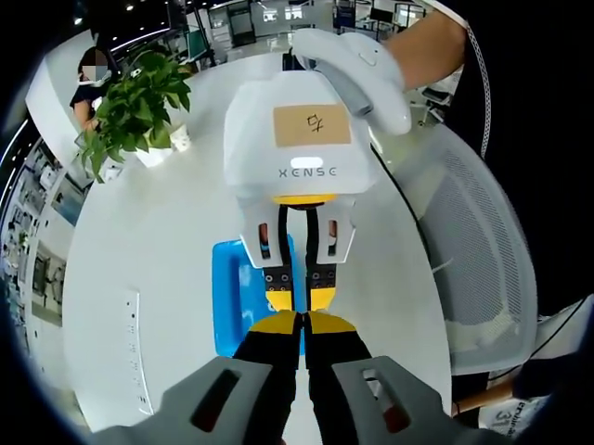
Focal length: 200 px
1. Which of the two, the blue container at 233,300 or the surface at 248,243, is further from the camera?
blue container at 233,300
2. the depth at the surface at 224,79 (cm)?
79.5
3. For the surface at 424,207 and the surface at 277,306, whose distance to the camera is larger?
surface at 424,207
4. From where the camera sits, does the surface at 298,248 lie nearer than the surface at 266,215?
no
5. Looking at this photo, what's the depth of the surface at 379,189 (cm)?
36.8
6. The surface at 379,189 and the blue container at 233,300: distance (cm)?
33.5
